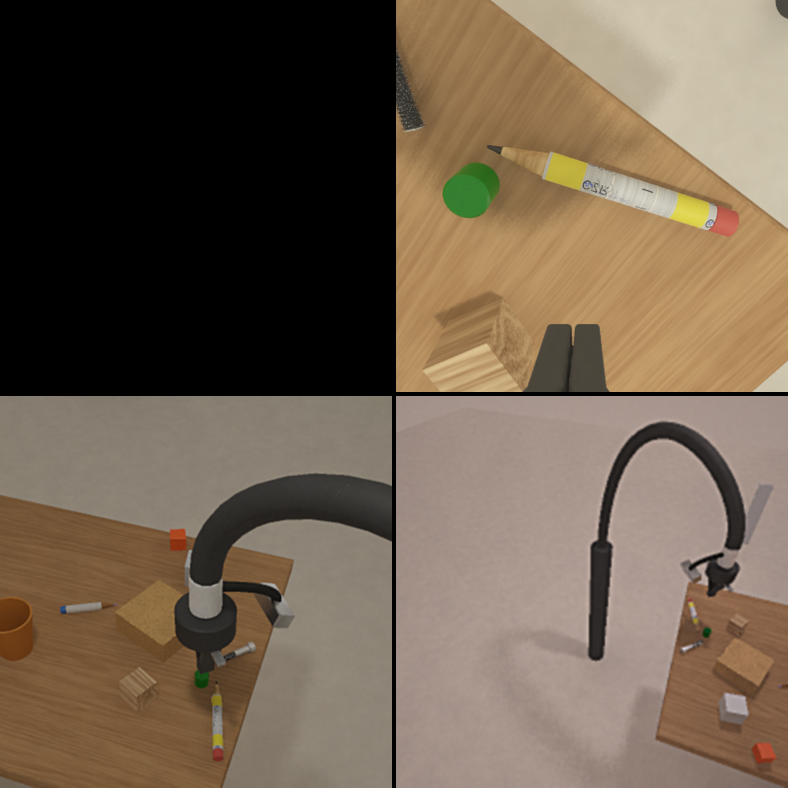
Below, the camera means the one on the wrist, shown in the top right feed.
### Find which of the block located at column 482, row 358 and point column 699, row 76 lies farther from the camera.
Point column 699, row 76.

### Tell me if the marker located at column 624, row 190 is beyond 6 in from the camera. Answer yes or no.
Yes.

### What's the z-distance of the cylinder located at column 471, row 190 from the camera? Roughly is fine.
8 in.

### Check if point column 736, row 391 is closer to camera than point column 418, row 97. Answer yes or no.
No.

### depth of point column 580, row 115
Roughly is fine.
8 in.

